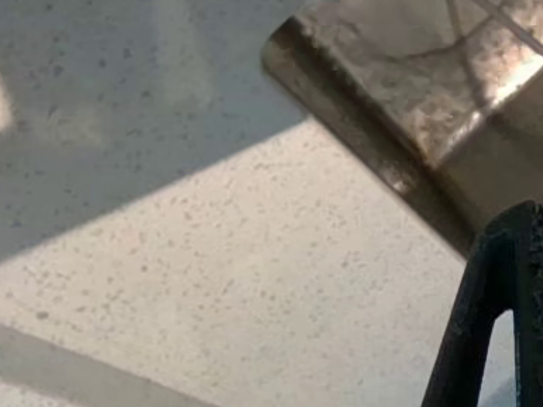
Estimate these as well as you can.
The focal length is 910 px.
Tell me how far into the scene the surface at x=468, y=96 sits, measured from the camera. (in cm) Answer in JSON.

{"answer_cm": 77.4}

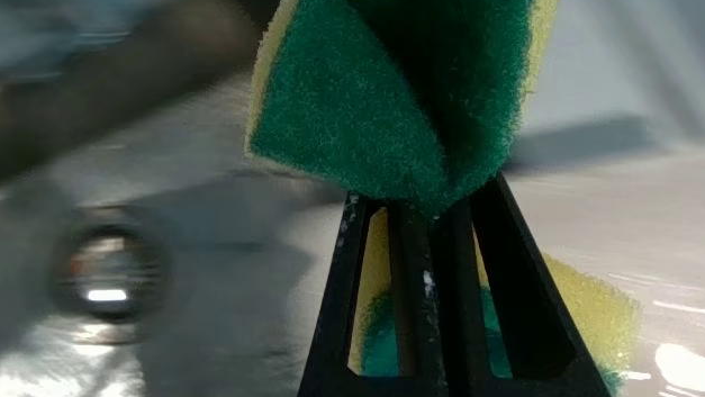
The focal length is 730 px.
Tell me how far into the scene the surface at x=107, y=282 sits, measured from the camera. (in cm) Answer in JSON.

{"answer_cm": 63.2}

